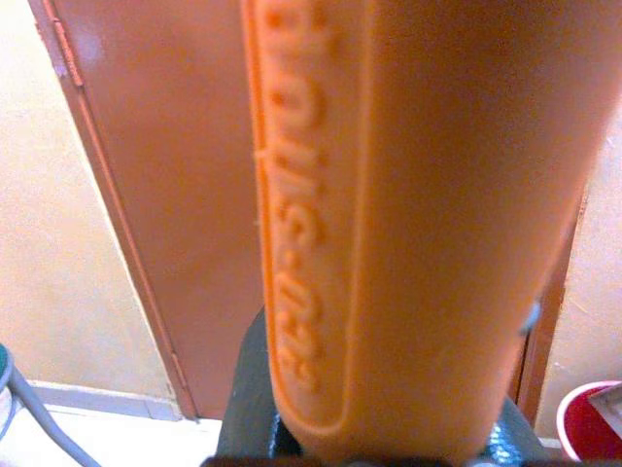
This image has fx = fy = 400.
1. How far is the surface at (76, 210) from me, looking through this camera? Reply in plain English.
The camera is 88.5 cm from the surface at (76, 210).
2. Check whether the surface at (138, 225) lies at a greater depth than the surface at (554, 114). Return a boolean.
true
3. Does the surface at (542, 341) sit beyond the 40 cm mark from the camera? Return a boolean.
true
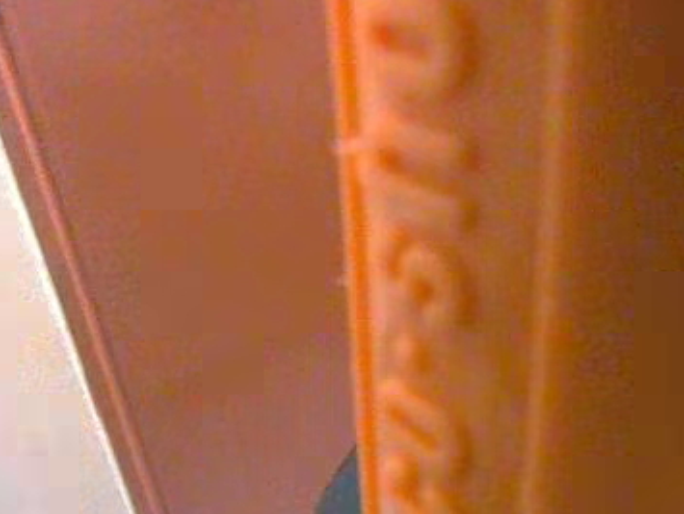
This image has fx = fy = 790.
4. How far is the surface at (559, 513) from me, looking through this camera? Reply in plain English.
The camera is 5.6 cm from the surface at (559, 513).
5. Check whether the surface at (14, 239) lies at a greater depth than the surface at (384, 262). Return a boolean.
true
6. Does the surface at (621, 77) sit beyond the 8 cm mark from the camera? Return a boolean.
false
